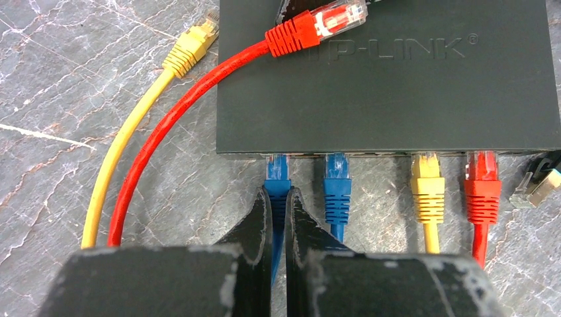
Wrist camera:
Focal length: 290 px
* **point (448, 35) or point (90, 183) in front:** Point (448, 35)
* **point (335, 136) camera depth:** 0.13 meters
* **camera depth of point (161, 222):** 0.15 meters
* **point (293, 166) camera distance:** 0.16 meters
